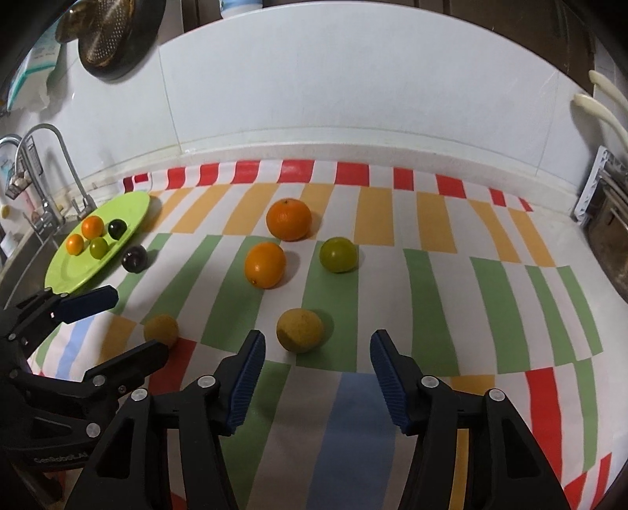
Is the distance from the camera to the point at column 499, row 261 smaller than the distance from the camera to the point at column 497, row 210?
Answer: Yes
Is the distance from the camera to the point at column 246, row 142 smaller than the distance from the camera to the point at column 126, row 296?
Answer: No
Is the distance from the camera to the point at column 162, row 150 smaller than the distance from the camera to the point at column 269, row 213?
Answer: No
Determine the distance from the point at column 499, row 261 to the point at column 497, row 210. Answer in a sentence.
Answer: The direct distance between the point at column 499, row 261 and the point at column 497, row 210 works out to 10.7 cm.
